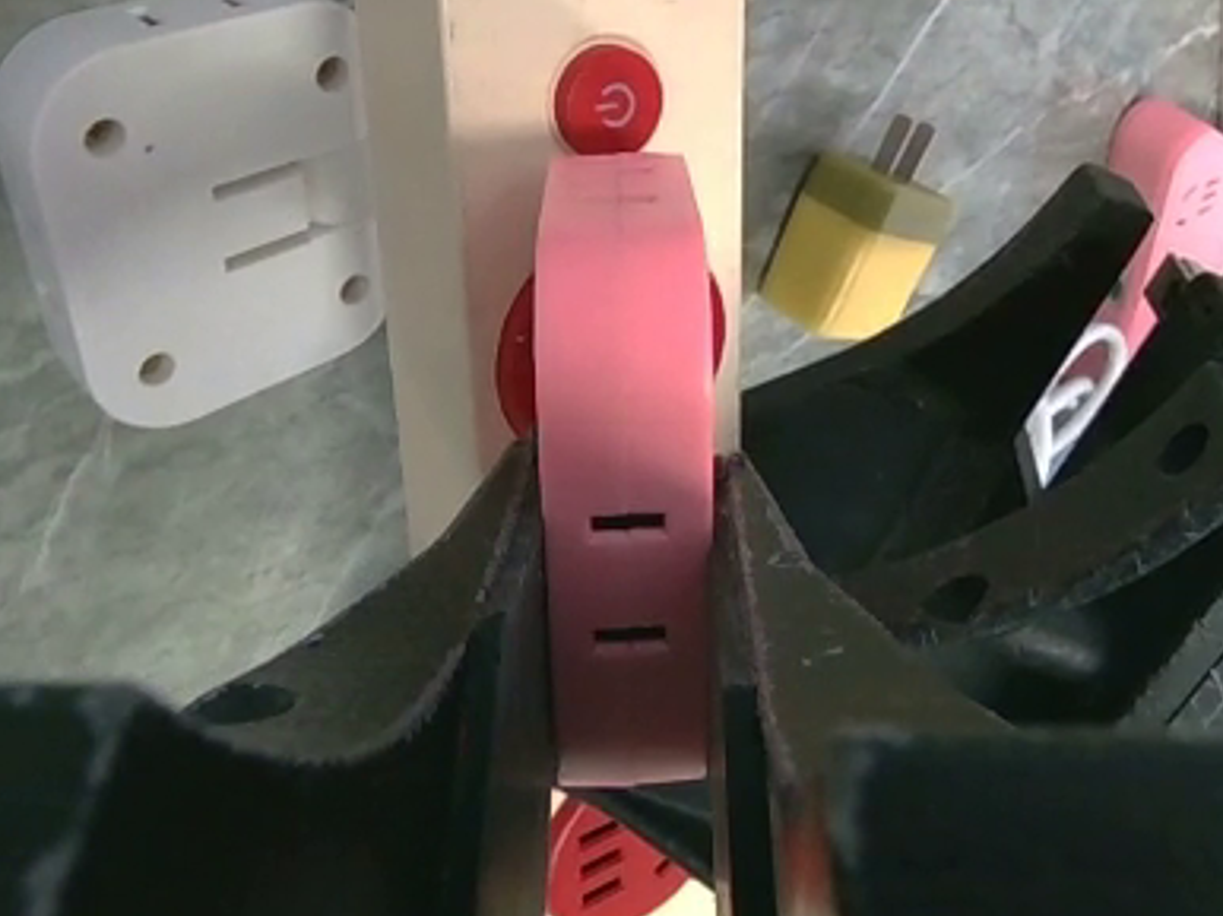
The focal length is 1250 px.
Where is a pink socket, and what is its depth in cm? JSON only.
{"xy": [622, 277], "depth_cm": 12.3}
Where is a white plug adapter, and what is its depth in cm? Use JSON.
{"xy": [179, 134], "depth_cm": 17.8}
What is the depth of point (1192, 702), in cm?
14.9
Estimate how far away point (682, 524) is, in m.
0.126
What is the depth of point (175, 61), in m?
0.173
